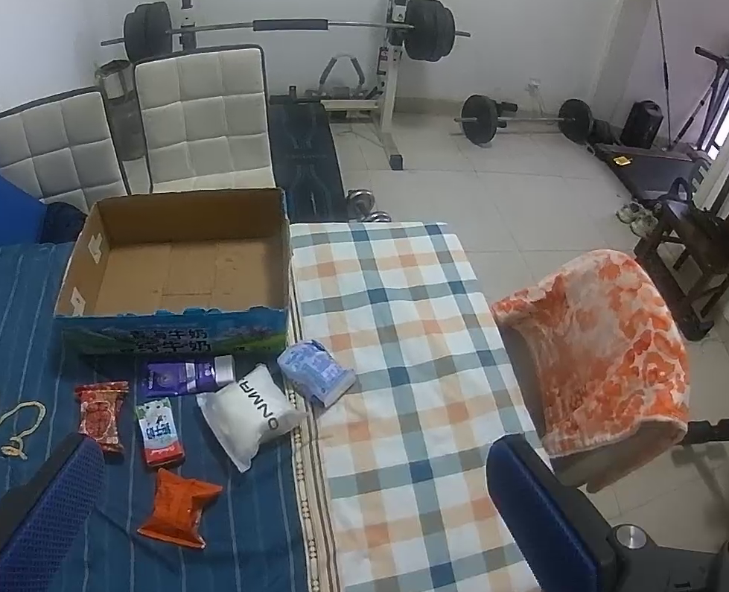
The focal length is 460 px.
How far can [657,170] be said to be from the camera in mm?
2599

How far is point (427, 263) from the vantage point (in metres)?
0.805

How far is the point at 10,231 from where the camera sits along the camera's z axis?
90.2 centimetres

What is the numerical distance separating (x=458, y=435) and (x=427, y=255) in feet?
1.107

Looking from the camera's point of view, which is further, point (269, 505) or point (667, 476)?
point (667, 476)

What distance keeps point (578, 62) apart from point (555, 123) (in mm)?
471

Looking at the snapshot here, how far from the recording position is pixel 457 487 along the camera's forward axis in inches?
22.31

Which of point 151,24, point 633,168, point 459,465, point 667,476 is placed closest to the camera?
point 459,465

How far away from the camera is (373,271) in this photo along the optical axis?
0.778 m

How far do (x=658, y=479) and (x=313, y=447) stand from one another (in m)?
1.453

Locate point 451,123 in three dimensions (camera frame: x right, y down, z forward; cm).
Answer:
(54.8, -103.1, 261.1)

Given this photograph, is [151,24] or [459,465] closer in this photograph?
[459,465]

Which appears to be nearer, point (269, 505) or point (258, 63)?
point (269, 505)

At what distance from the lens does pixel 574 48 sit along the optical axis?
7.823 feet

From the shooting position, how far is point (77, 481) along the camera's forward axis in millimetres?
87

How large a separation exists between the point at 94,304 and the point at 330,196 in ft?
4.106

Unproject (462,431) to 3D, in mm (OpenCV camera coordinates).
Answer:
(140, 187, 616)

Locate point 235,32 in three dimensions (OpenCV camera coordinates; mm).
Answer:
(-583, -1299, 1924)

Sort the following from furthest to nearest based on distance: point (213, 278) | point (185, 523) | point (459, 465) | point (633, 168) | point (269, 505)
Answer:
point (633, 168) → point (213, 278) → point (459, 465) → point (269, 505) → point (185, 523)

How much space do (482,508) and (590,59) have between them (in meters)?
2.949

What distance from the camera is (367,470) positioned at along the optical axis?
56.7cm

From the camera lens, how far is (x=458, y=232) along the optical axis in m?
1.966

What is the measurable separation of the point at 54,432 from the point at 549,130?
3.127 metres
